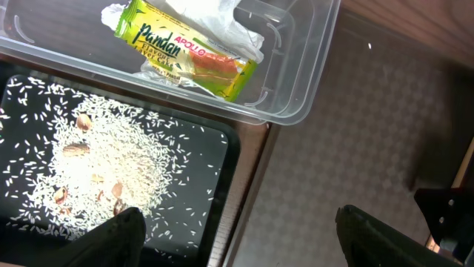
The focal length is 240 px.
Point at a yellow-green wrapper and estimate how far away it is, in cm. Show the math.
Position in the image: (187, 56)
Edges: (120, 20), (242, 87)
Apparent span = √((242 − 120)² + (87 − 20)²) = 139 px
True span ≈ 13.2 cm
Distance from the camera = focal length × true span / apparent span = 240 × 13.2 / 139 = 22.8 cm
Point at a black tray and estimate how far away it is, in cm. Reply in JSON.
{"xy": [216, 153], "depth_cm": 28.9}
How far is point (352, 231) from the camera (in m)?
0.084
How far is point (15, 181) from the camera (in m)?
0.263
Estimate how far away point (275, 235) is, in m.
0.302
